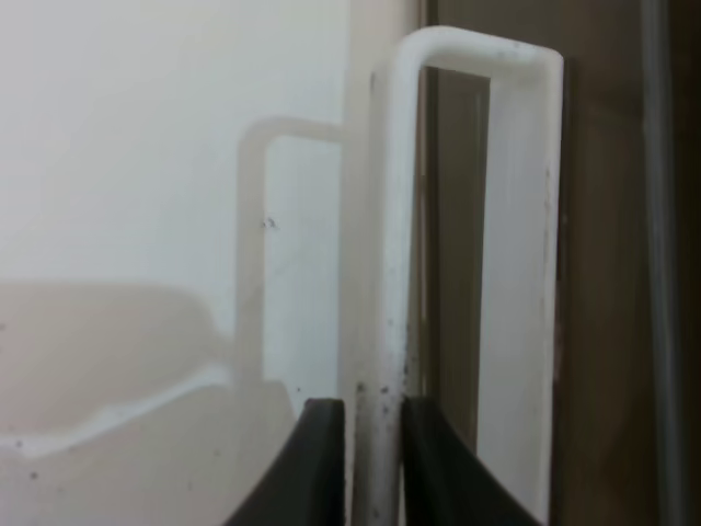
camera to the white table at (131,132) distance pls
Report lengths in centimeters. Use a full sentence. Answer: Relative to the camera, the white table at (131,132) sits at a depth of 16.1 cm.
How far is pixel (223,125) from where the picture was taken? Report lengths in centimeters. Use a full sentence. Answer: In this image, the depth of pixel (223,125) is roughly 17.2 cm.
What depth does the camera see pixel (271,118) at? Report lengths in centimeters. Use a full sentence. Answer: Seen from the camera, pixel (271,118) lies at a depth of 17.8 cm.
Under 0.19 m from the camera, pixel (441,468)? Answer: yep
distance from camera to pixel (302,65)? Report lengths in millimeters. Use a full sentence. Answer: Pixel (302,65) lies at roughly 182 mm from the camera.
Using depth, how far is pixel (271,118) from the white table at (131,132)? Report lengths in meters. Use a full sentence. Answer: The straight-line distance between pixel (271,118) and the white table at (131,132) is 0.037 m.
